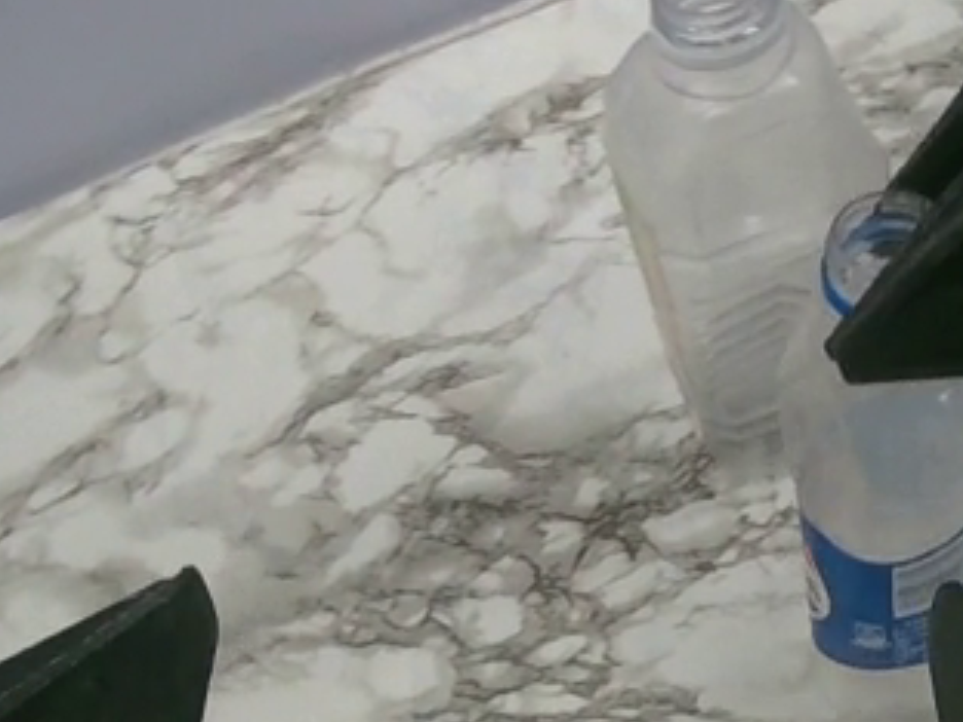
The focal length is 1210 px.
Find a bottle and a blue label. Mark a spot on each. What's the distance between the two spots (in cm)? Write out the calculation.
Bottle: pixel (742, 143), depth ≈ 36.6 cm
Blue label: pixel (871, 606), depth ≈ 34.4 cm
Offset across the image ≈ 14.1 cm
Depth offset = 36.6 - 34.4 = 2.2 cm
Distance = √(offset across the image² + depth offset²) = √(14.1² + 2.2²) = 14.3 cm
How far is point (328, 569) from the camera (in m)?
0.538
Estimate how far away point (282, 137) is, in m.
0.674
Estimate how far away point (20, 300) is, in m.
0.652
